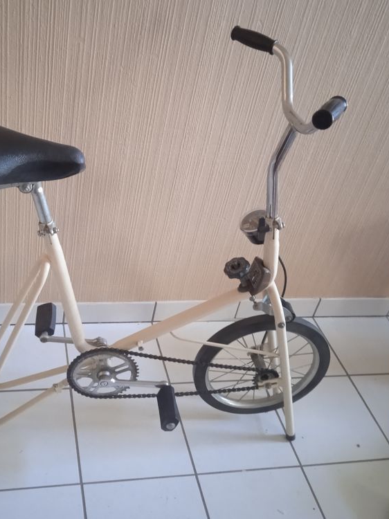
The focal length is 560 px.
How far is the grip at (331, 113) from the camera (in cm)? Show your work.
Endpoints: (344, 98), (314, 128)
Actual size ~ 6.6 cm
Size in pixels = sqrt((344 - 314)**2 + (128 - 98)**2) = 42 px
Distance from the camera = focal length * actual size / size in pixels = 560 * 6.6 / 42 = 88.0 cm
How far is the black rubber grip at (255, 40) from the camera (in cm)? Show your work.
Endpoints: (231, 31), (273, 47)
Actual size ~ 9.2 cm
Size in pixels = sqrt((273 - 231)**2 + (47 - 31)**2) = 45 px
Distance from the camera = focal length * actual size / size in pixels = 560 * 9.2 / 45 = 114.5 cm
